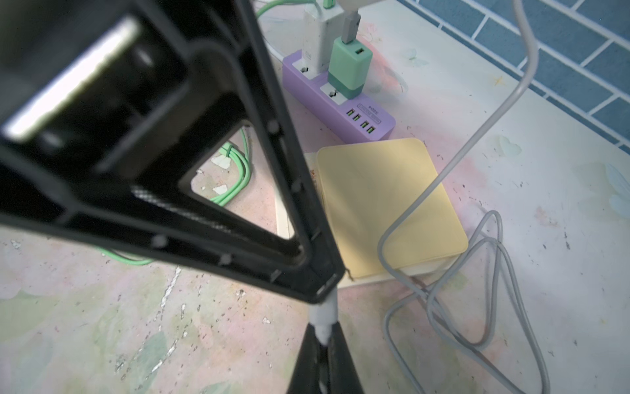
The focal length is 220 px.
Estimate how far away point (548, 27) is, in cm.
33.2
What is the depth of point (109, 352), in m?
0.170
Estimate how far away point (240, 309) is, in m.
0.193
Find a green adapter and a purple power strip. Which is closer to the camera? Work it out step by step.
Green adapter: pixel (351, 56), depth ≈ 23.2 cm
Purple power strip: pixel (331, 112), depth ≈ 27.2 cm
Depths: 23.2 < 27.2
Answer: green adapter
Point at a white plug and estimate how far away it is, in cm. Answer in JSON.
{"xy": [322, 21], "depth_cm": 22.6}
